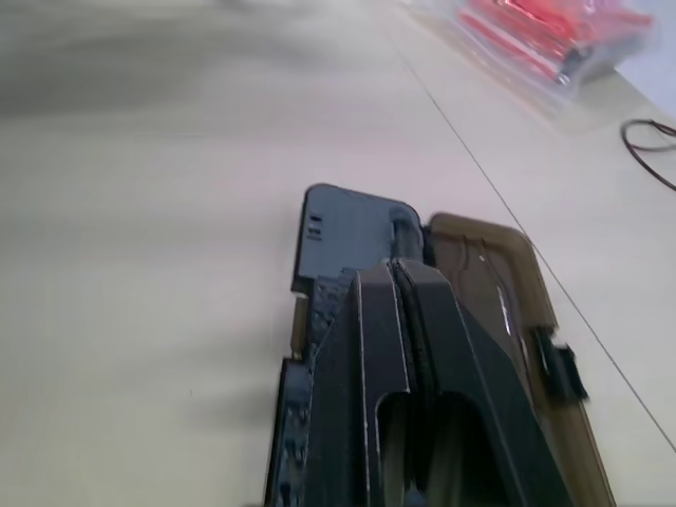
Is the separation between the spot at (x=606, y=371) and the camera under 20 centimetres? no
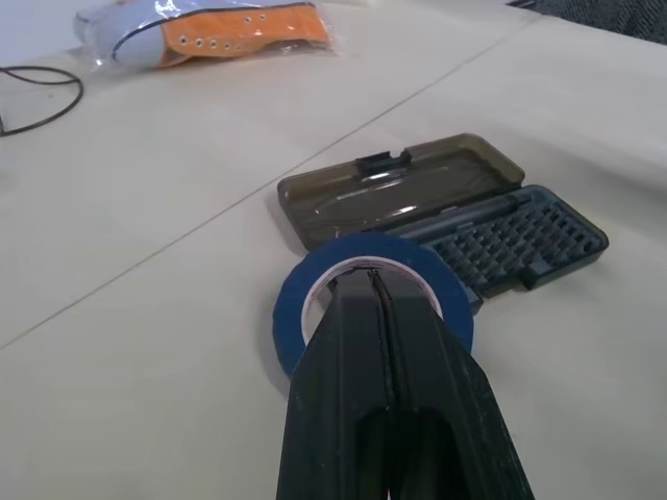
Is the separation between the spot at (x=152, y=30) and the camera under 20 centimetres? no
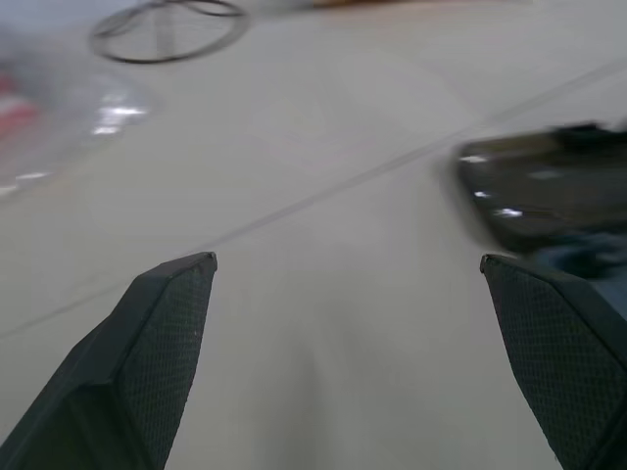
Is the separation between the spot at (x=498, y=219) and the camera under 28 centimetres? yes
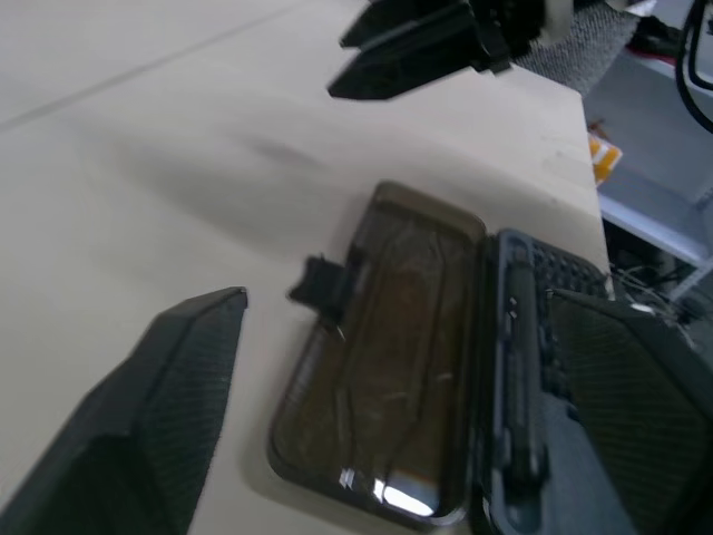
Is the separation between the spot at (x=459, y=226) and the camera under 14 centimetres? no
